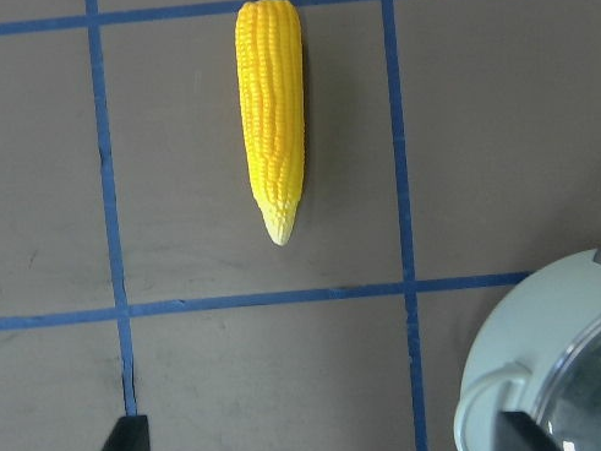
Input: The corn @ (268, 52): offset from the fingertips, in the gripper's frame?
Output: left: 0.016 m, up: 0.150 m, forward: 0.247 m
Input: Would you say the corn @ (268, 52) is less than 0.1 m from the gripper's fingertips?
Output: nope
